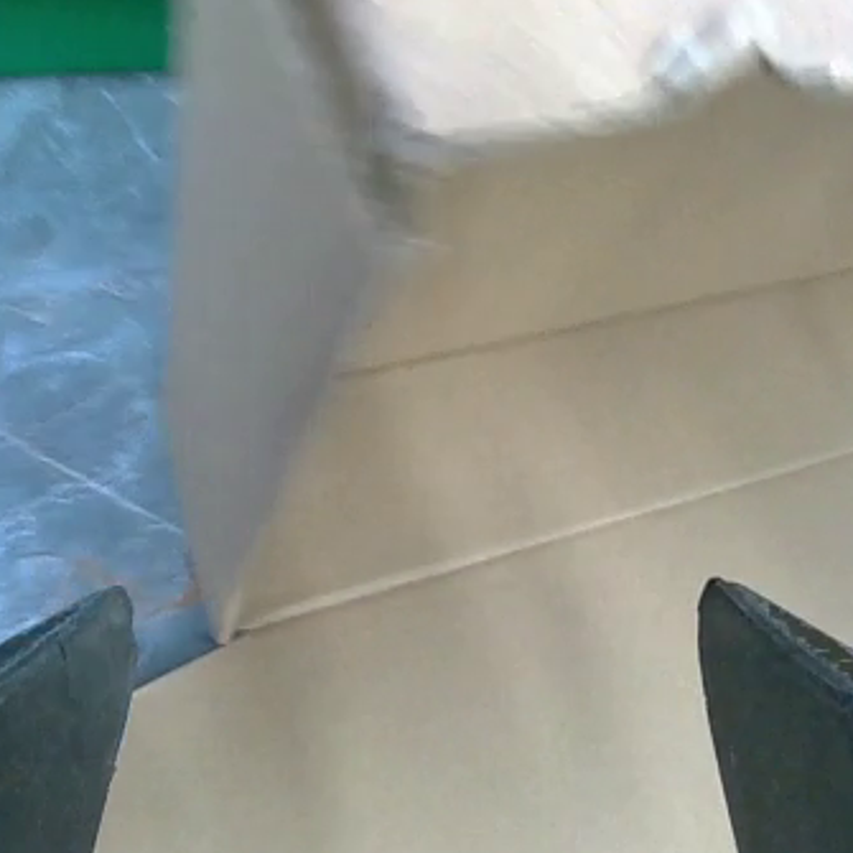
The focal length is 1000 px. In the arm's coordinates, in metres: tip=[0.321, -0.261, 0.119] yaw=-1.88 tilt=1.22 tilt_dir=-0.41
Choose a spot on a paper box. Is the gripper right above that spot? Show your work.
Paper box: pixel (523, 108)
Going straight down, the gripper lands at: (304, 705)
Offset right in the image ~ -0.010 m (measured in the arm's xy plane; from this camera angle, the point appears right of the landing spot)
Offset up in the image ~ 0.026 m
Image right, in the arm's axes = (cos(yaw), sin(yaw)) = (cos(-1.88), sin(-1.88)) = (-0.304, -0.953)
Image up, in the arm's axes = (-sin(yaw), cos(yaw)) = (0.953, -0.304)
Move = offset right * image right + offset up * image up = -0.010 * (-0.304, -0.953) + 0.026 * (0.953, -0.304) = (0.028, 0.002) m
Goal = tip + move = (0.321, -0.261) + (0.028, 0.002) = (0.349, -0.259) m
Length of the move = sqrt(0.028**2 + 0.002**2) = 0.028 m
Lined up (within 0.02 m)? 0.028 >= 0.02, so no
